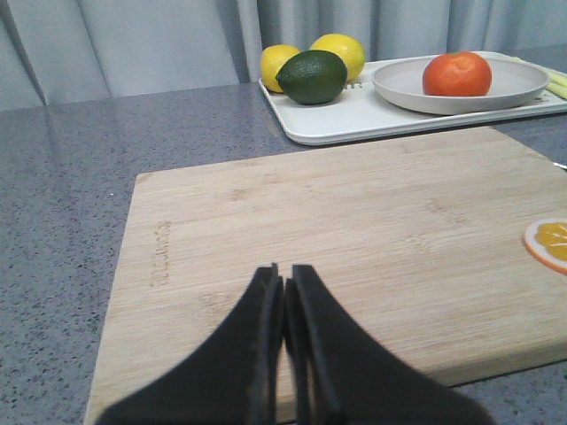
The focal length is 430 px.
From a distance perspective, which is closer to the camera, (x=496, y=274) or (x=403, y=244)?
(x=496, y=274)

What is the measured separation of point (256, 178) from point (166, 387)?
292 millimetres

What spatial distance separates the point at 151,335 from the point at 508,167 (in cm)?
28.4

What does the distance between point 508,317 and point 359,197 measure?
132mm

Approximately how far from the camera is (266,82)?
1.929ft

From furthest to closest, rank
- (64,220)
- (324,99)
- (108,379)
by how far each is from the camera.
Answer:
1. (324,99)
2. (64,220)
3. (108,379)

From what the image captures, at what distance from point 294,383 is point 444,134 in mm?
358

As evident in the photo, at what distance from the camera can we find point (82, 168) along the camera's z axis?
1.412 ft

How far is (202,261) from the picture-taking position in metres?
0.259

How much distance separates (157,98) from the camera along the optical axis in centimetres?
63.1

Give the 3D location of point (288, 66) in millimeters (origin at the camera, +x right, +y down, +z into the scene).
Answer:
(5, -152, 524)

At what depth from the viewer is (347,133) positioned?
432 mm

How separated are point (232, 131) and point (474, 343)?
1.182 ft

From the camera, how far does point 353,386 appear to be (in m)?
0.063

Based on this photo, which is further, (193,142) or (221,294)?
(193,142)

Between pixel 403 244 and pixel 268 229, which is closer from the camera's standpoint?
pixel 403 244

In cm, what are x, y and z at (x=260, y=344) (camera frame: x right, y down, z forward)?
(-0.4, 2.7, 7.6)

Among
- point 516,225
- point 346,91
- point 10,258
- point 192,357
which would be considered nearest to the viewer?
point 192,357

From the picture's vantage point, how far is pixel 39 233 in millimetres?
331

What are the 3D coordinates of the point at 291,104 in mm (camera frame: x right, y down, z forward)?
(9, -115, 559)

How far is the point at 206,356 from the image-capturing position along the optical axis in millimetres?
72

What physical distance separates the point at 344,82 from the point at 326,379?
50.4 cm

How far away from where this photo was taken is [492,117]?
45.7cm
